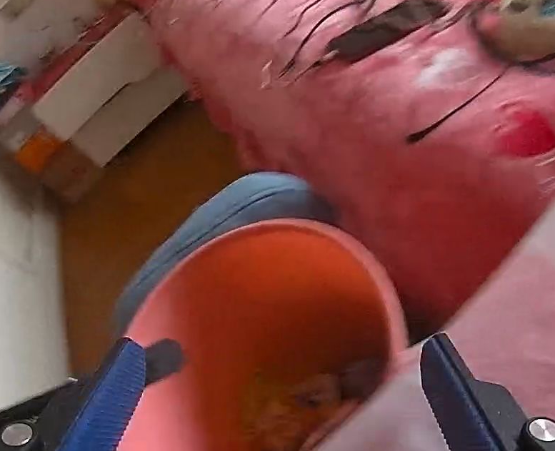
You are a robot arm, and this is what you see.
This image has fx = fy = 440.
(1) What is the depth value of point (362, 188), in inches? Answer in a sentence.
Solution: Point (362, 188) has a depth from the camera of 15.0 in.
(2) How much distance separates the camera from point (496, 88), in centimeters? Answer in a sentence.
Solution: The distance from the camera to point (496, 88) is 29.9 cm.
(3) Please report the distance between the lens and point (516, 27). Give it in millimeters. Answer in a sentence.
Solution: Looking through the camera, point (516, 27) is about 308 mm away.
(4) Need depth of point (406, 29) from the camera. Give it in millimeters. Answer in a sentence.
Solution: In this image, the depth of point (406, 29) is roughly 418 mm.
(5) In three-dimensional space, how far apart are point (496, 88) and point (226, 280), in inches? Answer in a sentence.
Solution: The estimated distance from point (226, 280) to point (496, 88) is 10.2 in.
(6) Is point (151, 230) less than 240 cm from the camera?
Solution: yes
